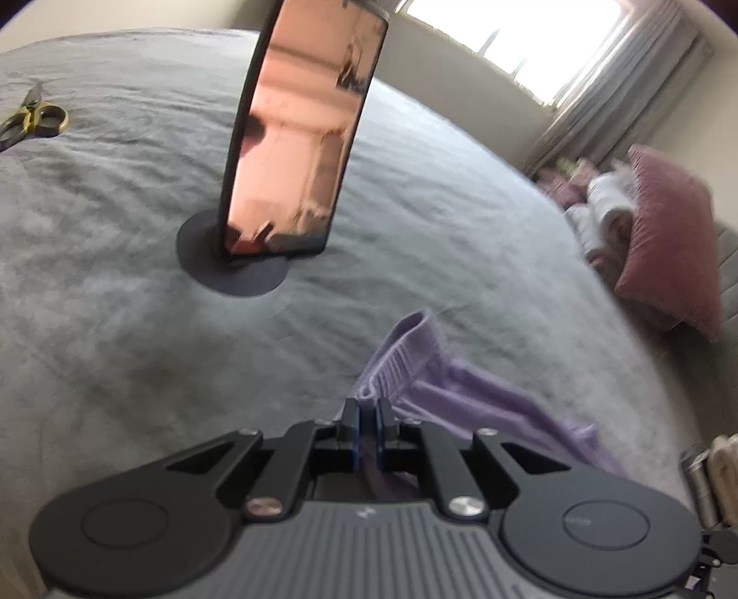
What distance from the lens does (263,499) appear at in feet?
0.20

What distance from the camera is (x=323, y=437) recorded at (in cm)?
10.0

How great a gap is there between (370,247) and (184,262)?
0.17m

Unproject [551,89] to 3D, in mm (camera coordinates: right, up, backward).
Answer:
(1411, 1792, -1872)

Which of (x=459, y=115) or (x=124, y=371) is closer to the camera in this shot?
(x=124, y=371)

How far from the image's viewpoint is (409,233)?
0.37 metres

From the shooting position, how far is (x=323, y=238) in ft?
0.70

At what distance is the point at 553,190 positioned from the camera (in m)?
1.77

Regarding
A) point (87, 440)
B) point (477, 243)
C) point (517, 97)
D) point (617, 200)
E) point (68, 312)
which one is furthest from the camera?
point (517, 97)

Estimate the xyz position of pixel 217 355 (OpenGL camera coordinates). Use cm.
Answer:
(-8.0, -1.6, -17.4)

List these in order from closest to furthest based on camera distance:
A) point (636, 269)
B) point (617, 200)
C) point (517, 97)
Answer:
point (636, 269) → point (617, 200) → point (517, 97)

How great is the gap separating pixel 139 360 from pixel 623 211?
1256 millimetres

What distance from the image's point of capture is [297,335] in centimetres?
21.3

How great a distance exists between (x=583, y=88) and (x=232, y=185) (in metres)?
2.65

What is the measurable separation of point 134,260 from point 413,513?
208 mm

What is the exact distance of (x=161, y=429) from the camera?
0.428 ft

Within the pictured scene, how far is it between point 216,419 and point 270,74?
169 millimetres

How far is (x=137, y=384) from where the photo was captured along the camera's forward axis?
0.14 meters

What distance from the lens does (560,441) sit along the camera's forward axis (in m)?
0.24

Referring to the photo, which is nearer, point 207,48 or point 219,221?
point 219,221

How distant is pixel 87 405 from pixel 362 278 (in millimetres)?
218

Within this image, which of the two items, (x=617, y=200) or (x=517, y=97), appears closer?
(x=617, y=200)

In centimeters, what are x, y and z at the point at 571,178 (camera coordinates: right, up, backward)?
(117.6, 84.1, -158.5)
